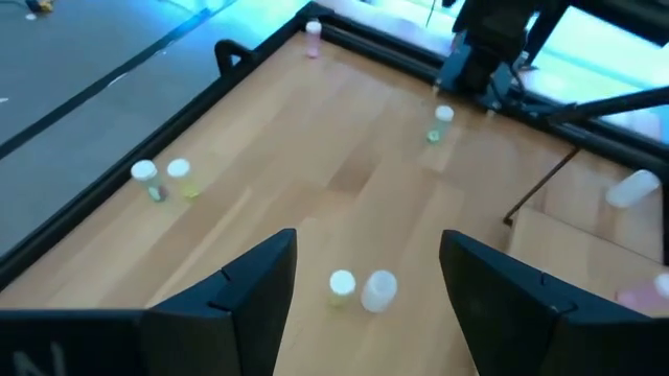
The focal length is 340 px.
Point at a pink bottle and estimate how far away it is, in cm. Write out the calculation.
Location: (315, 26)
Edge pixels: (313, 21), (313, 57)
Size in pixels = 57 − 21 = 36 px
Actual size ≈ 6.5 cm
Depth = focal length × actual size / size in pixels = 340 × 6.5 / 36 = 61.4 cm
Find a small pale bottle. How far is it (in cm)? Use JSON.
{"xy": [180, 165], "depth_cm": 42.4}
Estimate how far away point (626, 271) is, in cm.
41.7
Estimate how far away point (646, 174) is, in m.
0.484
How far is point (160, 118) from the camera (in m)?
1.694
